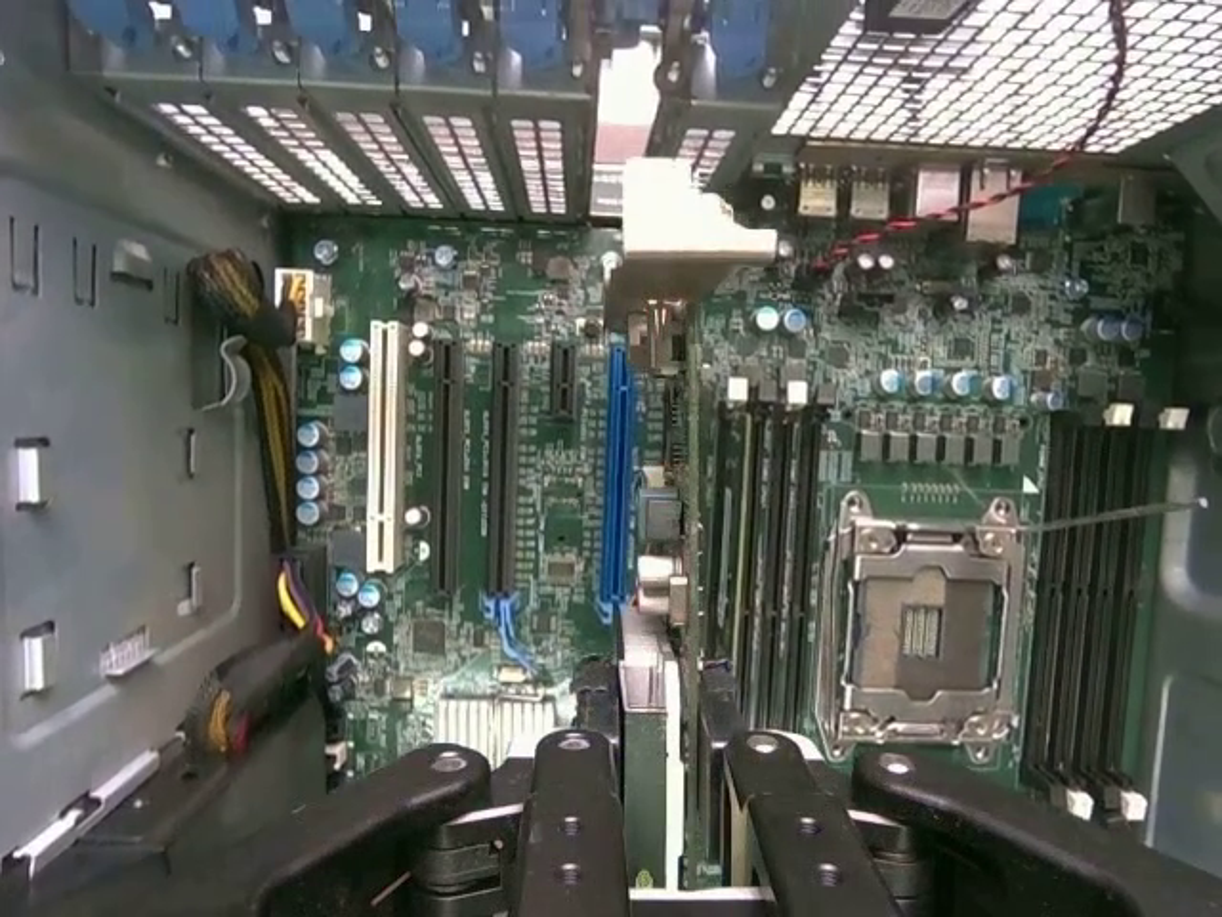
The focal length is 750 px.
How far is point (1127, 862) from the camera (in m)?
0.08
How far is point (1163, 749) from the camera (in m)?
0.28
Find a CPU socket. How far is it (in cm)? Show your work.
Location: (923, 597)
Opposite edges: (821, 623), (1017, 633)
Span in pixels = √((1017 − 821)² + (633 − 623)²) = 196 px
Real span ≈ 7.6 cm
Distance = focal length × real span / span in pixels = 750 × 7.6 / 196 = 29.1 cm
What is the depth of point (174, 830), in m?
0.17
